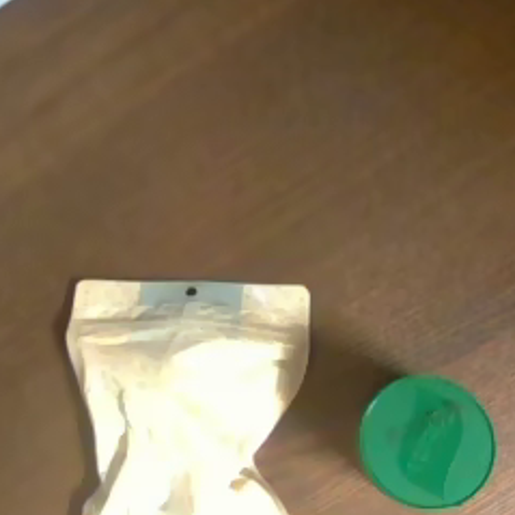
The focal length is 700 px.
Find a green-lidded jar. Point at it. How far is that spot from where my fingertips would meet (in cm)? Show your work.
Where the fingertips would meet: at (192, 482), depth: about 9.5 cm
Green-lidded jar: at (427, 442), depth: about 34.7 cm
Ahead = object depth - fingertip depth = 34.7 - 9.5 = 25.2 cm
Right of the fingertips: about 11.6 cm
Down from the fingertips: about 7.3 cm
Straight-line distance = sqrt(ahead^2 + right^2 + down^2) = sqrt(25.2^2 + 11.6^2 + 7.3^2) = 28.7 cm
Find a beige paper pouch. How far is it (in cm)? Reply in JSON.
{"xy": [188, 348], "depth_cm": 43.1}
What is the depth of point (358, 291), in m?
0.456
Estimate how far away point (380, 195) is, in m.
0.471
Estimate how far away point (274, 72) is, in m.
0.511
